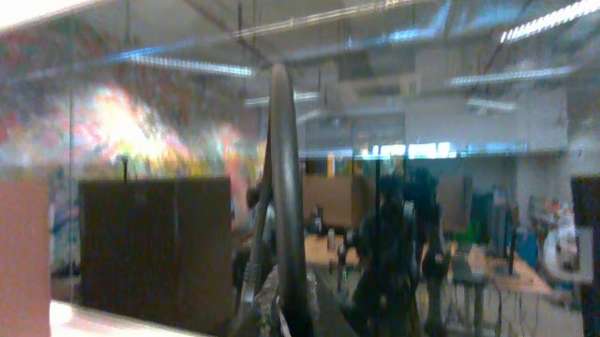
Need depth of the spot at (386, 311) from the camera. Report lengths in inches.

24.9 inches, roughly.

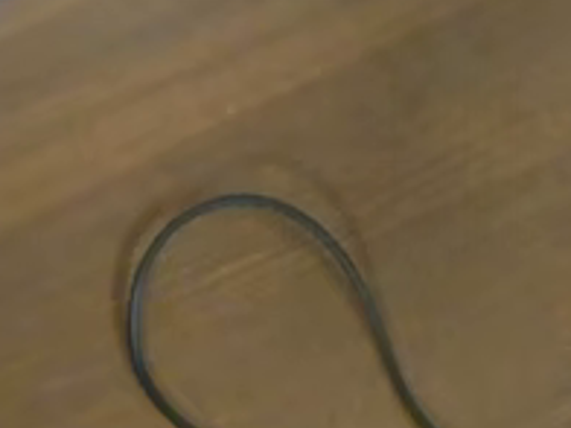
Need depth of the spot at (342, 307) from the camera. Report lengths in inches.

20.5 inches, roughly.

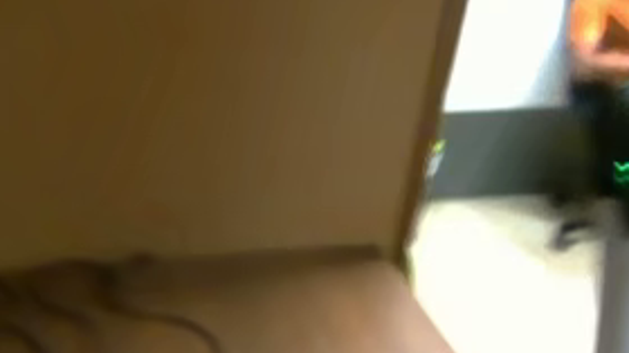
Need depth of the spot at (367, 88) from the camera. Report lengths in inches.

38.8 inches, roughly.

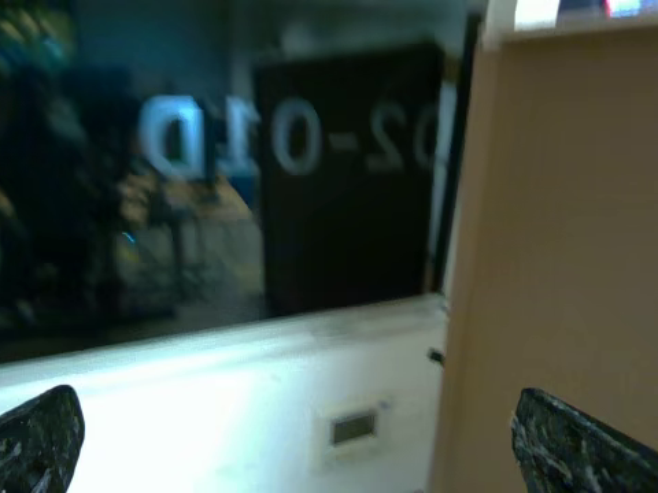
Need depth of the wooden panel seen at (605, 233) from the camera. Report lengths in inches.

18.5 inches, roughly.

